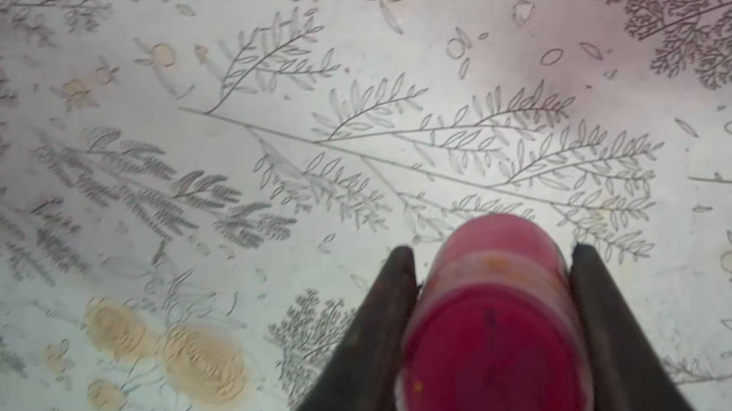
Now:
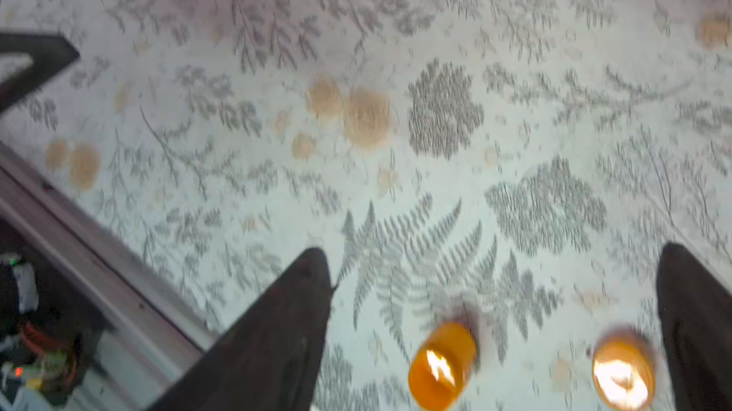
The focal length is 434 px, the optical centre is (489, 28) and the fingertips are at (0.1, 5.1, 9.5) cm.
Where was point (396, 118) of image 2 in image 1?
[257, 371]
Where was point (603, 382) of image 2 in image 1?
out of view
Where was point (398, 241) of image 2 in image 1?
out of view
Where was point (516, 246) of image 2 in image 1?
out of view
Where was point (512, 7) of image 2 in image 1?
[447, 216]
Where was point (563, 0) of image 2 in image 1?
[549, 213]
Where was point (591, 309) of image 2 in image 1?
out of view
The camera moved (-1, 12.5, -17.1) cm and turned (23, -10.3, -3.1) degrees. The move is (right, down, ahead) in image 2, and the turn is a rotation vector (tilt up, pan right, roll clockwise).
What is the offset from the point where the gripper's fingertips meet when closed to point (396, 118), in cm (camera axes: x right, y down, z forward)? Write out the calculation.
In image 1: (257, 371)
Lens distortion: small
Corrected for the turn = (257, 371) rotated by (-23, 10.3, 3.1) degrees = (222, 716)
Disparity in y = 716 − 118 = 598 px
Pixels from centre = 716 − 28 = 688 px
Depth = (focal length × move down − pixels from centre × move ahead) / disparity = (434 × 12.5 − 688 × (-17.1)) / 598 = (5425 − (-11764.8)) / 598 = 17189.8 / 598 = 28.7 cm
Right of the camera ≈ -6.2 cm
Down from the camera ≈ 5.6 cm
From the fingertips = (right, down, depth) − fingertips = (-6.2, 5.6, 28.7) − (0.1, 5.1, 9.5) = (-6.3, 0.5, 19.2) cm
Between the fingers? no
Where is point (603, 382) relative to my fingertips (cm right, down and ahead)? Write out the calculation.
In image 1: out of view, so can't triangulate
Depth ≈ 24.1 cm
Right of the camera ≈ 6.4 cm
Down from the camera ≈ 18.4 cm
From the fingertips = (right, down, depth) − fingertips = (6.4, 18.4, 24.1) − (0.1, 5.1, 9.5) = (6.3, 13.3, 14.6) cm
Between the fingers? no
